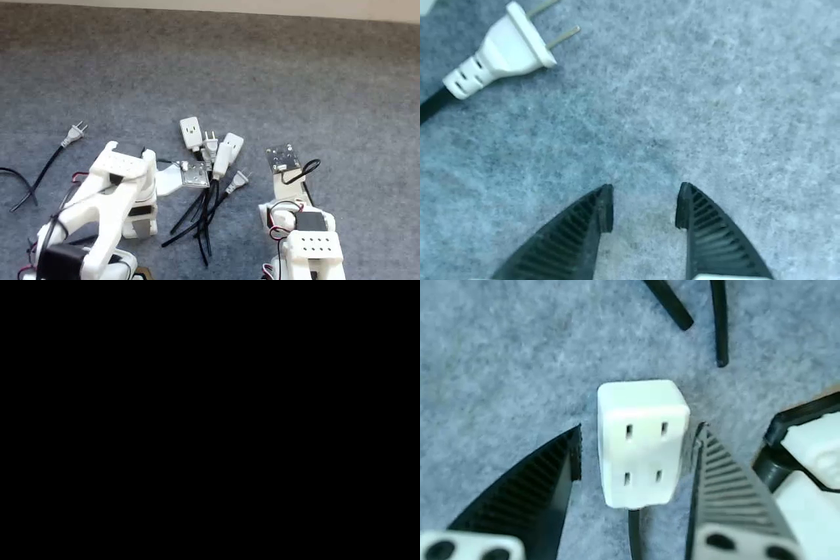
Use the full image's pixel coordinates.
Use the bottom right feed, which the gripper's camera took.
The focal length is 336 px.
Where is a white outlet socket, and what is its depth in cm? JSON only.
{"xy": [640, 454], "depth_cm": 11.8}
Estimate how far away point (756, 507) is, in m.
0.086
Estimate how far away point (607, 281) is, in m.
0.105
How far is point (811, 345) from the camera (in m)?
0.126
